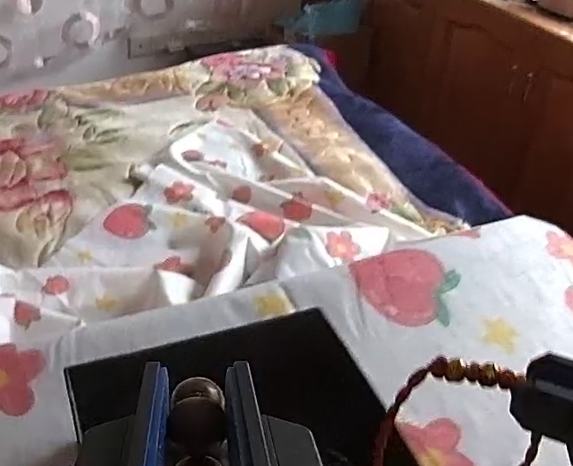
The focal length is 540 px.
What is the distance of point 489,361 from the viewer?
1.076ft

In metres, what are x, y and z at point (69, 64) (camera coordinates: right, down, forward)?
(-0.795, -0.641, 1.849)

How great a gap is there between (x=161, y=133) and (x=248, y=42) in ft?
3.809

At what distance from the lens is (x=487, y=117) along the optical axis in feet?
5.063

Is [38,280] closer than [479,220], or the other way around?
[38,280]

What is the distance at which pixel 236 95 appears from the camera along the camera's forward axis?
3.978 ft

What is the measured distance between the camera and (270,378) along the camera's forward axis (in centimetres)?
26.5

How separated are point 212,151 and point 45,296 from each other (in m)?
0.474

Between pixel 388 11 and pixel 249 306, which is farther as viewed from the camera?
pixel 388 11

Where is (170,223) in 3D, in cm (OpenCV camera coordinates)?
(-17.6, -1.5, 81.7)

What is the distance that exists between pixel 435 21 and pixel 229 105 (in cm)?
84.5

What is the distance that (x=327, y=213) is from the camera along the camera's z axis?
2.775 feet

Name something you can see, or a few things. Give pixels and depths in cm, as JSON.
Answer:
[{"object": "bed", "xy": [41, 191], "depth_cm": 86.9}]

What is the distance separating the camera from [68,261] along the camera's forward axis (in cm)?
73.4

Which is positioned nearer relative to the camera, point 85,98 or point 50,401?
point 50,401

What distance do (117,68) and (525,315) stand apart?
6.340ft

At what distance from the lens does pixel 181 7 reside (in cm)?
192.0

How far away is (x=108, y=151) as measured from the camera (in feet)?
3.254
